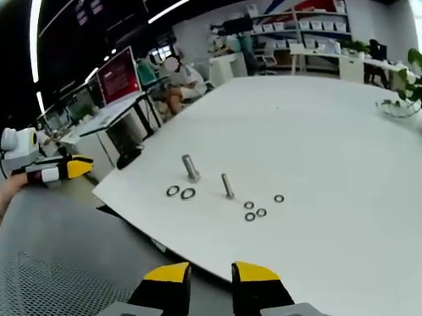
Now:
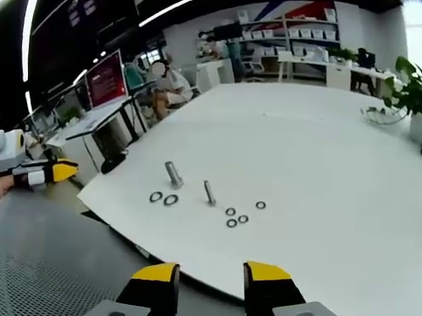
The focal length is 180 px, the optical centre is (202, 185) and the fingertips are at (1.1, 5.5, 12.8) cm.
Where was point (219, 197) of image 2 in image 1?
[236, 191]
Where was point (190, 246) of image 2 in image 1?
[208, 240]
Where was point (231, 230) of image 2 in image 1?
[249, 223]
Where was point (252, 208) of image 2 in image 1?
[271, 202]
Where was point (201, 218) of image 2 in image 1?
[218, 211]
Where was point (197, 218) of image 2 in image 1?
[215, 211]
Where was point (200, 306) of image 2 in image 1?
[215, 301]
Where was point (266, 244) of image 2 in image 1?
[283, 238]
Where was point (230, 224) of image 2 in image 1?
[248, 217]
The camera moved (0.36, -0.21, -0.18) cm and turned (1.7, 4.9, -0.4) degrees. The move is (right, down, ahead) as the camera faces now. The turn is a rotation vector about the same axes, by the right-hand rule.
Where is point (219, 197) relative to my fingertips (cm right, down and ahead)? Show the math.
In image 1: (236, 191)
Lens distortion: small
With the camera's turn undone = (236, 191) rotated by (-1.7, -4.9, 0.4) degrees = (220, 196)
Shift in x = 220 - 219 = 1 px, too small to triangulate
Depth ≈ 37.7 cm
Right of the camera ≈ 3.4 cm
Down from the camera ≈ 2.6 cm
From the fingertips = (right, down, depth) - fingertips = (3.4, 2.6, 37.7) - (1.1, 5.5, 12.8) = (2.3, -2.9, 24.9) cm
Is that point where the fingertips would close? no
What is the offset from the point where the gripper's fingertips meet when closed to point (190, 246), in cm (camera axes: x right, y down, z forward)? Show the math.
In image 1: (208, 240)
Lens distortion: small
With the camera's turn undone = (208, 240) rotated by (-1.7, -4.9, 0.4) degrees = (192, 246)
Shift in x = 192 - 190 = 2 px, too small to triangulate
Depth ≈ 30.8 cm
Right of the camera ≈ -2.2 cm
Down from the camera ≈ 10.8 cm
From the fingertips = (right, down, depth) - fingertips = (-2.2, 10.8, 30.8) - (1.1, 5.5, 12.8) = (-3.3, 5.3, 18.0) cm
Is that point where the fingertips would close? no
